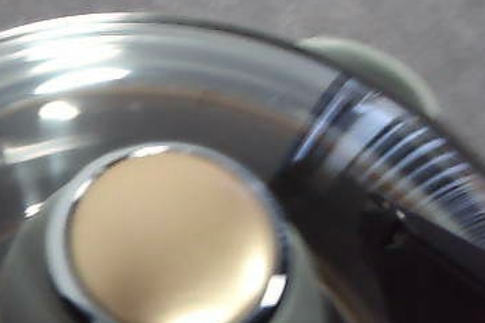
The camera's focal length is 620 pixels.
To line the lid at x=49, y=85 up horizontally with the knob at x=169, y=244 in the image, which way should it slide, right or left?

Right

Would rotating the camera to the left push the knob at x=169, y=244 further from the centre of view?

No

Reading the picture upward from its lower edge, which comes last, the lid at x=49, y=85 or the knob at x=169, y=244?

The lid

